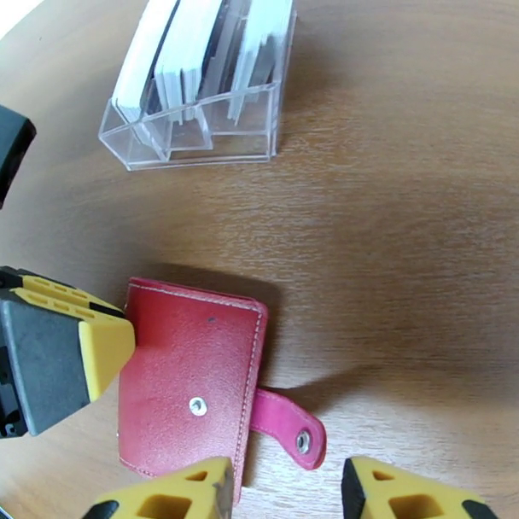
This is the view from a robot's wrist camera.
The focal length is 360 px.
Prompt: How far should you strafe to line up with the credit cards located at (x=195, y=67)?
Response: Left: 0.041 m.

Prompt: Along the viewing direction, how far away is the credit cards located at (x=195, y=67)?
Response: 0.110 m.

